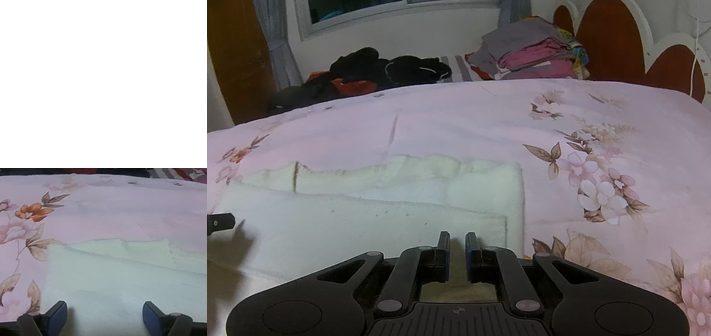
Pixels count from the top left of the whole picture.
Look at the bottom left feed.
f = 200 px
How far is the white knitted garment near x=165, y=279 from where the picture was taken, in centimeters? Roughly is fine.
Its depth is about 21 centimeters.
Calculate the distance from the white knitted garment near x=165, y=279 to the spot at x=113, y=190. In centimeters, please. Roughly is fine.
They're about 20 centimeters apart.
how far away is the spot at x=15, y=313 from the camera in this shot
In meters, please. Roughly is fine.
It's roughly 0.18 meters from the lens.
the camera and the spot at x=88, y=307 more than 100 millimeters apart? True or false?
true
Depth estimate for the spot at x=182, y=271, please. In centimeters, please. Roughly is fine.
The depth is 22 centimeters.
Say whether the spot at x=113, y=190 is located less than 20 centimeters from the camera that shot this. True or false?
false
